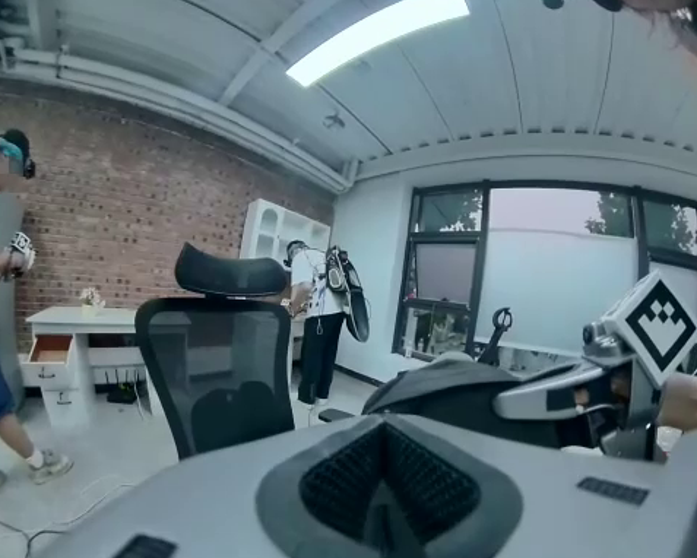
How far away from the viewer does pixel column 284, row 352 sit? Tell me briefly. The z-distance from the camera to pixel column 284, row 352 is 81.2 cm.
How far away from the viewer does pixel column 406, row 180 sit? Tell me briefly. The z-distance from the camera to pixel column 406, row 180 is 253.1 cm.
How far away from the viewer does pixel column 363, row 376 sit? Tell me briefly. The z-distance from the camera to pixel column 363, row 376 is 255.0 cm.
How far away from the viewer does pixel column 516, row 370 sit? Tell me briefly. The z-distance from the camera to pixel column 516, row 370 is 173.6 cm.
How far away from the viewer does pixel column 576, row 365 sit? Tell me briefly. The z-distance from the camera to pixel column 576, row 365 is 13.0 cm.
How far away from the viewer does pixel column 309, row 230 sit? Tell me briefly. The z-distance from the camera to pixel column 309, row 230 is 261.6 cm.
